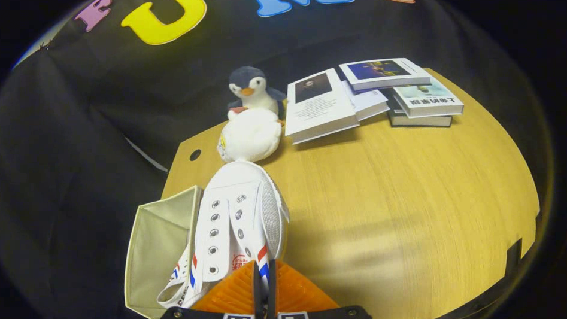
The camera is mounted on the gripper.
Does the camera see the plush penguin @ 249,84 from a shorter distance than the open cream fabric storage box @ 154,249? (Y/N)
N

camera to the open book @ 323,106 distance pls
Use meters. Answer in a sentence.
I'd say 0.444 m.

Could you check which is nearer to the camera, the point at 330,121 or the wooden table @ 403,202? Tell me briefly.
Should be the wooden table @ 403,202.

